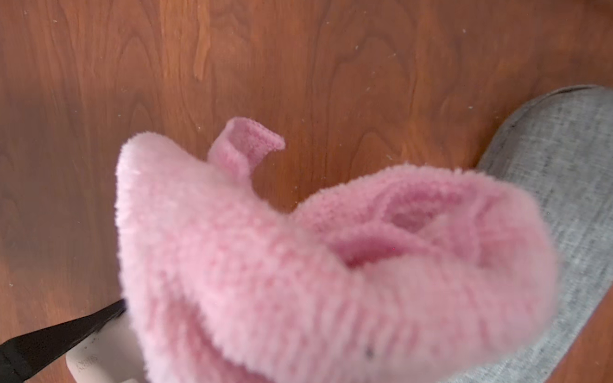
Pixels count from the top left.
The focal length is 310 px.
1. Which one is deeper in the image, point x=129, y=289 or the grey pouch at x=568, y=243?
The grey pouch at x=568, y=243 is the more distant one.
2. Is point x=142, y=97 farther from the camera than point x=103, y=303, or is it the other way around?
It's point x=103, y=303.
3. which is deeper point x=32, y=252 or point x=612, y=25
That would be point x=32, y=252.
